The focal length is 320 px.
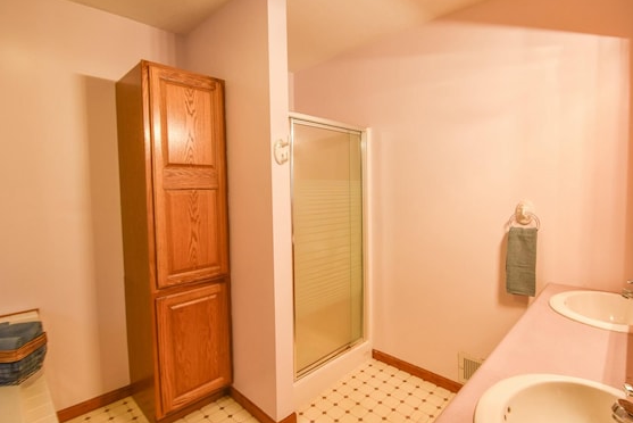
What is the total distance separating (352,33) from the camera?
2.19 m

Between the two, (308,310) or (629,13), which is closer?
(629,13)

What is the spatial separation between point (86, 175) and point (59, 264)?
1.72ft

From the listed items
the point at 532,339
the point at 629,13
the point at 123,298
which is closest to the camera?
the point at 532,339

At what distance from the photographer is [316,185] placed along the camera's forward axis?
2.12 m

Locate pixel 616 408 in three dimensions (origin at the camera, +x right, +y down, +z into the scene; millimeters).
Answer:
(643, 422, 677)

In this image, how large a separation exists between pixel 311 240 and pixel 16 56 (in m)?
1.89

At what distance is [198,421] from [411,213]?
5.92 ft

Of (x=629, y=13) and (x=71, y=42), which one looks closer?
(x=629, y=13)

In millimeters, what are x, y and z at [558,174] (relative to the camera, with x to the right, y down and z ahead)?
(1249, -191, 1605)

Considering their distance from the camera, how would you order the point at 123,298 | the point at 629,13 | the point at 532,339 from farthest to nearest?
the point at 123,298 → the point at 629,13 → the point at 532,339

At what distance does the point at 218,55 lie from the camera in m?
1.96

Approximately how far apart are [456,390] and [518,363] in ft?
4.39

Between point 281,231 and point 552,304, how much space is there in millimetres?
1285

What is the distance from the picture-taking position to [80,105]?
1906 millimetres

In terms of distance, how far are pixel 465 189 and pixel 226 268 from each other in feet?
5.05

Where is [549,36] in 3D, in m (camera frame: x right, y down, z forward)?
(1.19, -0.89, 1.58)

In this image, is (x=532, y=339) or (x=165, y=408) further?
(x=165, y=408)

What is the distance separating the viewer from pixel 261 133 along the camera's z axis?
170 cm

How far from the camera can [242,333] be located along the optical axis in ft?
6.42

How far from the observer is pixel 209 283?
193cm

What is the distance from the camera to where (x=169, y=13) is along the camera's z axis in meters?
1.96

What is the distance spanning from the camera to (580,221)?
61.6 inches
